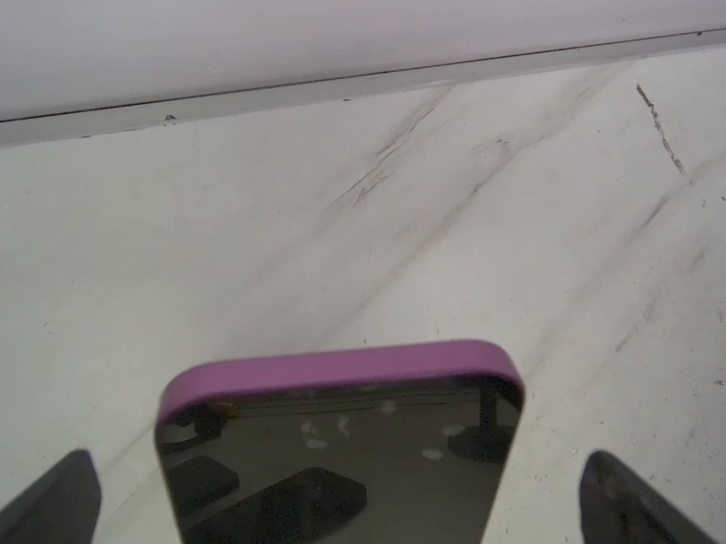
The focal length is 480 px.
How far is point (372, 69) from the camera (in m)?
0.36
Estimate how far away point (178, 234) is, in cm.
28.9
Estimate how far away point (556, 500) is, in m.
0.24
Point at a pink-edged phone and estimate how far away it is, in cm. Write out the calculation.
Position in the image: (334, 461)
Opposite edges: (175, 513), (497, 485)
Apparent size = sqrt((497 - 175)^2 + (513 - 485)^2) = 323 px
Actual size ≈ 6.7 cm
Depth = focal length * actual size / apparent size = 480 * 6.7 / 323 = 10.0 cm
